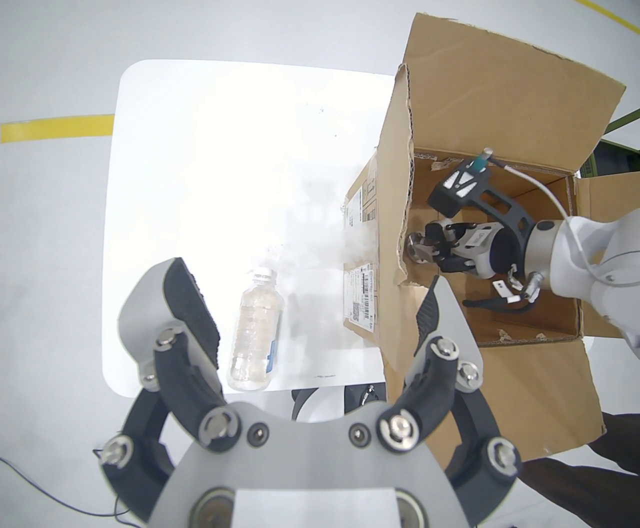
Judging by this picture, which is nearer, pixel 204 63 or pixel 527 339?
pixel 527 339

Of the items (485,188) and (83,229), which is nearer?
(485,188)

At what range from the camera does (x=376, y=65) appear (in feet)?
3.882

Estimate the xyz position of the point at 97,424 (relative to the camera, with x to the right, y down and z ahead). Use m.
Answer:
(-0.840, 0.618, 0.863)

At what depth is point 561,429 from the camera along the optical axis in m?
0.241

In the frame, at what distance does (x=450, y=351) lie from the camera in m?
0.085

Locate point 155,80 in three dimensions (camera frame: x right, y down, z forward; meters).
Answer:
(-0.286, -0.341, 0.409)

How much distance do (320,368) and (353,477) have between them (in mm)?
386

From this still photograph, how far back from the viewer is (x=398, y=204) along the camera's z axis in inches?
6.91

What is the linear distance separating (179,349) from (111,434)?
1.258 metres

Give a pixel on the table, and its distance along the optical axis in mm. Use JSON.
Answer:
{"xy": [200, 150], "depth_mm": 412}

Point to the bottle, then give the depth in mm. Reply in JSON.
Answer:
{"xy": [254, 332], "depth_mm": 353}

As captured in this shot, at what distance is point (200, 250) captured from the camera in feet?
1.310

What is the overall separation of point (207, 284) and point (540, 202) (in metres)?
0.557

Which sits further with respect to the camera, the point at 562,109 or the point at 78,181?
the point at 78,181

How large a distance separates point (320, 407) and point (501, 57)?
840 mm

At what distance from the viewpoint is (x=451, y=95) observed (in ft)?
0.808

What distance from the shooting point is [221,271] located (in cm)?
40.2

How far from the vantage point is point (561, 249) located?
0.205 metres

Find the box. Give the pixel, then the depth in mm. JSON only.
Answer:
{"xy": [500, 90], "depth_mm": 243}
